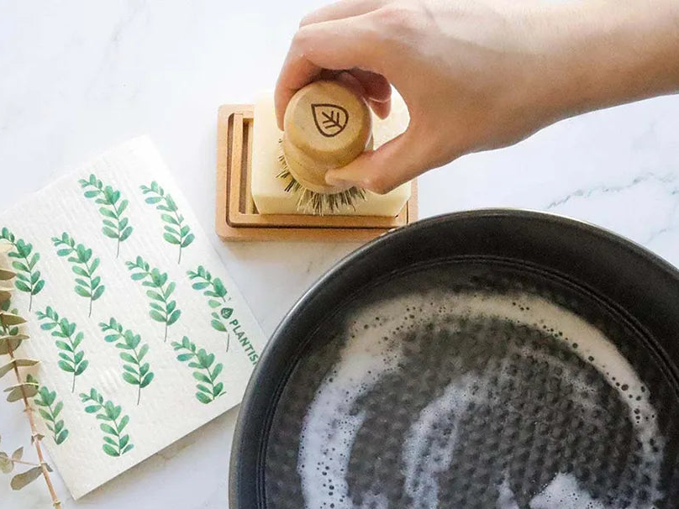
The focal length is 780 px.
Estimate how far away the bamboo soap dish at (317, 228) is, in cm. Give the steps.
Edge pixels: (216, 182), (416, 184)
Physical size ≈ 14.8 cm
Apparent size = sqrt((416 - 216)^2 + (184 - 182)^2) = 200 px
Depth = focal length * physical size / apparent size = 780 * 14.8 / 200 = 57.7 cm
